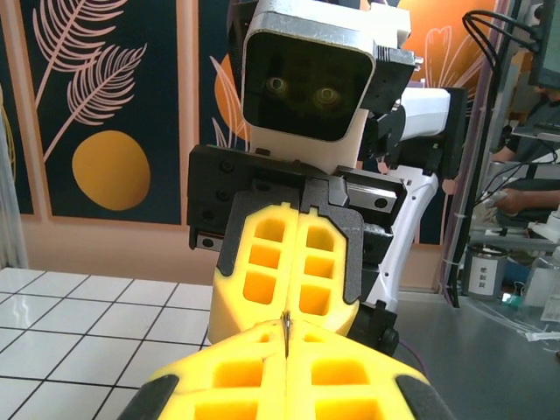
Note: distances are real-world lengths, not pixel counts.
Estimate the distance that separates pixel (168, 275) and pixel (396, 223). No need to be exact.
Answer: 57 cm
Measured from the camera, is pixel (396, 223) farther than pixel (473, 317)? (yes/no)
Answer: no
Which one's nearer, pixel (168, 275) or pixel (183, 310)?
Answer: pixel (183, 310)
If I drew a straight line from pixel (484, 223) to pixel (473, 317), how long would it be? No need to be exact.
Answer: 70 cm
